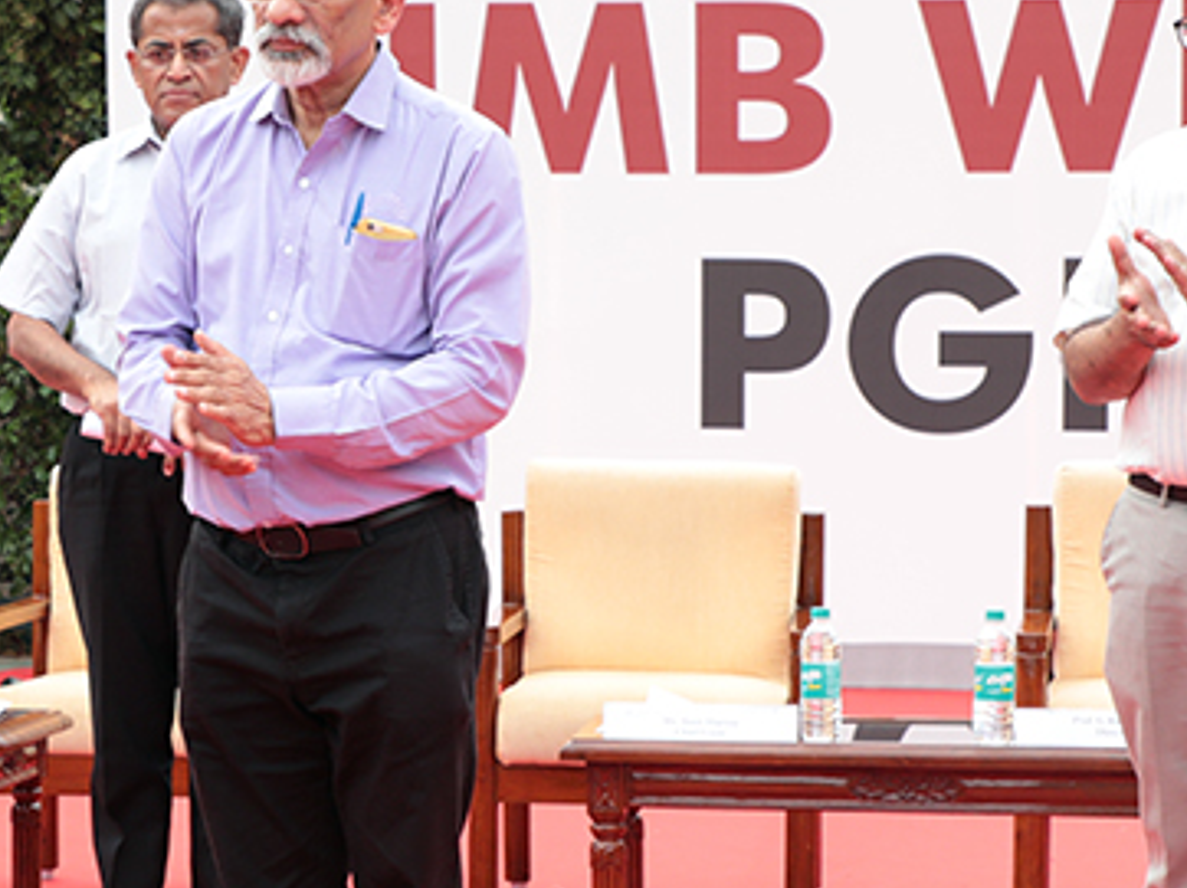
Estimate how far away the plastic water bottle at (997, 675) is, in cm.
509.0
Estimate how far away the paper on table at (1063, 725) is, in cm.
516.8
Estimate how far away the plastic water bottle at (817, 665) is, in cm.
530.1
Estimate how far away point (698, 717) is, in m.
5.188
